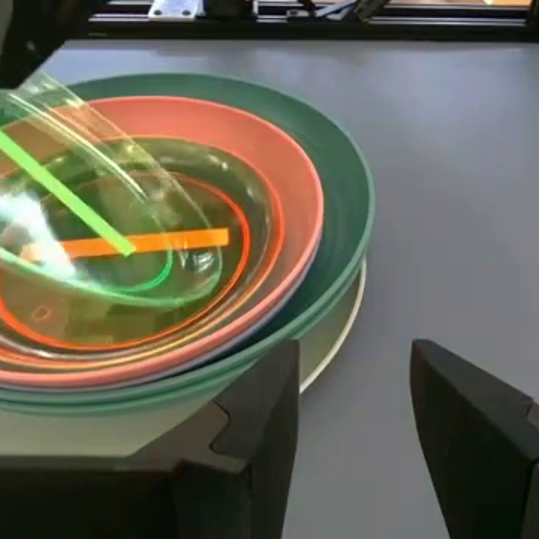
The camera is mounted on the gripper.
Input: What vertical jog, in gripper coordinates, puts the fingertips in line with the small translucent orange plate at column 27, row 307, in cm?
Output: down 3.1 cm
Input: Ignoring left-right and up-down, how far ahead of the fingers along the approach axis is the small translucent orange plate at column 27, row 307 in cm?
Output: 9.8 cm
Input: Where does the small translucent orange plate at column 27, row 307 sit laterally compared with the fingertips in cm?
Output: left 13.4 cm
